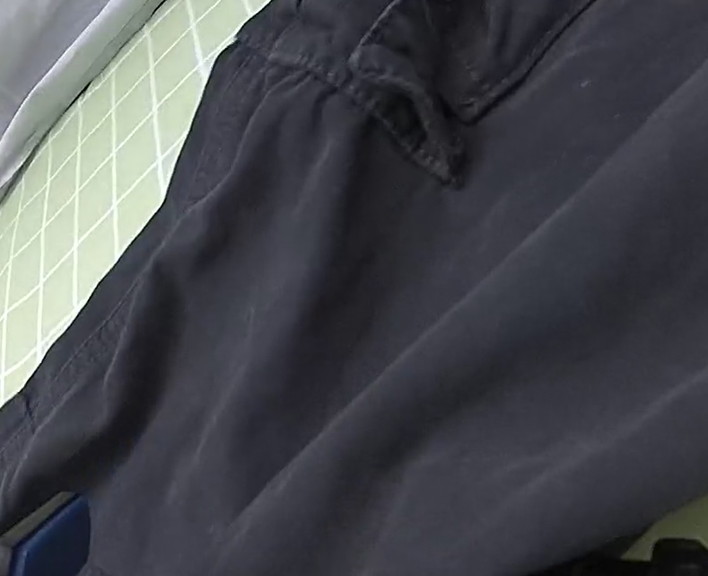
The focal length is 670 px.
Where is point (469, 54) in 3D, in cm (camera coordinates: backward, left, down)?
(-18.9, -3.6, -6.9)

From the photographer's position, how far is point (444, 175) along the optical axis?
0.18 metres

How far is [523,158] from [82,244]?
0.864ft

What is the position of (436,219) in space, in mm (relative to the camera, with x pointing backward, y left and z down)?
(-179, -22, -18)

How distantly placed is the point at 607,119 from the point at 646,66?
1.9 centimetres

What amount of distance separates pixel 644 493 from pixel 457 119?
0.13m

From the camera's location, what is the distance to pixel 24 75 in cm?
42.1

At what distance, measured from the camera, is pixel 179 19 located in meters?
0.38

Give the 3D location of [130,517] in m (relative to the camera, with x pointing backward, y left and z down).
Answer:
(-0.212, 0.076, 0.079)

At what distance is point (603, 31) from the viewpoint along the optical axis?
6.60 inches

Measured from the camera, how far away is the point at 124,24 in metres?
0.41

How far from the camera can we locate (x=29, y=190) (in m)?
0.44

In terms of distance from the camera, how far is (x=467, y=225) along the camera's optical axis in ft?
0.57

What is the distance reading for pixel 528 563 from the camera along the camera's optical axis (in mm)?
85

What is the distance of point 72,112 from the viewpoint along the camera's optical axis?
1.442 ft

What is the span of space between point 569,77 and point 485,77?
0.083 feet

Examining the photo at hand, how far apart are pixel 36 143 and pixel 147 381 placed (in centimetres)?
32.3
